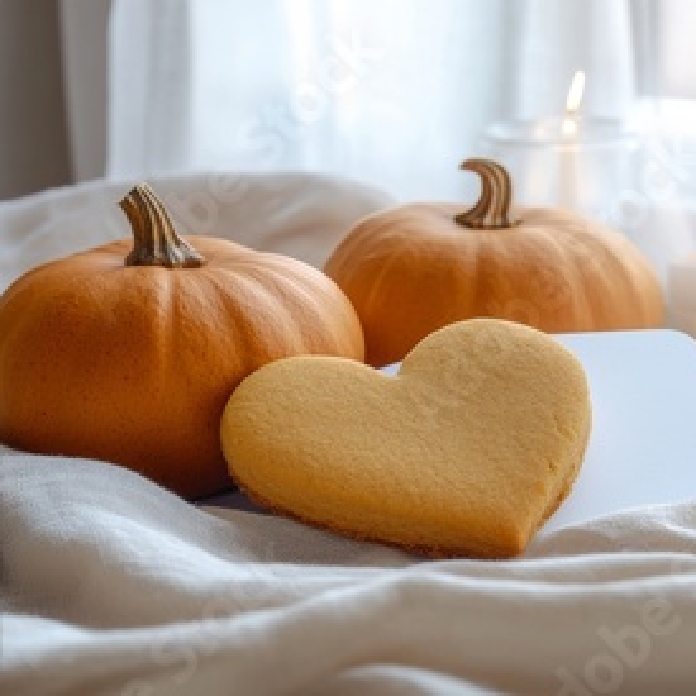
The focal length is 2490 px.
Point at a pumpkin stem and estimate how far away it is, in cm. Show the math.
Location: (155, 231)
Edge pixels: (130, 191), (178, 267)
Size in pixels = sqrt((178 - 130)^2 + (267 - 191)^2) = 90 px
Real size: about 2.7 cm
Depth = focal length * real size / size in pixels = 2490 * 2.7 / 90 = 74.7 cm
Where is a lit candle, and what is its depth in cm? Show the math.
Location: (565, 158)
Edge pixels: (484, 140), (628, 170)
Size in pixels = sqrt((628 - 484)^2 + (170 - 140)^2) = 147 px
Real size: about 5.7 cm
Depth = focal length * real size / size in pixels = 2490 * 5.7 / 147 = 96.6 cm
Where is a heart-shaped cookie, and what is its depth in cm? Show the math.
Location: (418, 439)
Edge pixels: (223, 451), (588, 428)
Size in pixels = sqrt((588 - 223)^2 + (451 - 428)^2) = 366 px
Real size: about 9.9 cm
Depth = focal length * real size / size in pixels = 2490 * 9.9 / 366 = 67.4 cm
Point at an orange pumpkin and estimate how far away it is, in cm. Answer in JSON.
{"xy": [148, 348], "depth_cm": 72.4}
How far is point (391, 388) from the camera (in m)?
0.69
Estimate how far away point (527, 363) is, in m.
0.70
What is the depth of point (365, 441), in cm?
67.2
